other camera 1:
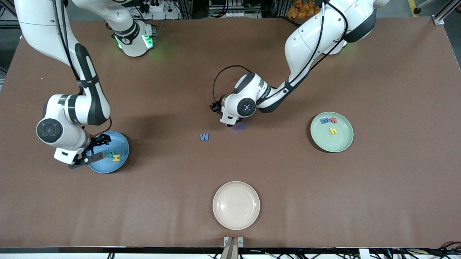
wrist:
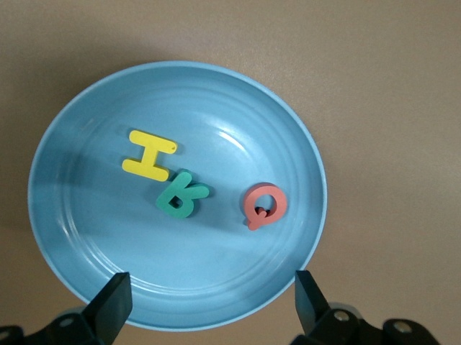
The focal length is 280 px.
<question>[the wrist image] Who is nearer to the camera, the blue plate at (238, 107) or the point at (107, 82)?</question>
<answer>the point at (107, 82)</answer>
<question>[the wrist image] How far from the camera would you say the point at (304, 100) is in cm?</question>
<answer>20.0 cm</answer>
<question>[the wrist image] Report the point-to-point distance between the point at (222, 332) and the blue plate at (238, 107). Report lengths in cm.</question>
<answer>19.9 cm</answer>
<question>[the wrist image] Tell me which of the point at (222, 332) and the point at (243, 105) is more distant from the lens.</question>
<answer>the point at (222, 332)</answer>
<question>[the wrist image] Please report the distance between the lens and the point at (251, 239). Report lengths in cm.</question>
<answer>21.9 cm</answer>
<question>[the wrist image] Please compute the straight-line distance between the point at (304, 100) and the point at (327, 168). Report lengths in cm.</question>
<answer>5.6 cm</answer>
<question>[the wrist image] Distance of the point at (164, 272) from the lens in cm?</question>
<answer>21.7 cm</answer>
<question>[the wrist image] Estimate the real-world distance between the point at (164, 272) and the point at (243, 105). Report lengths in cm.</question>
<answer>14.0 cm</answer>
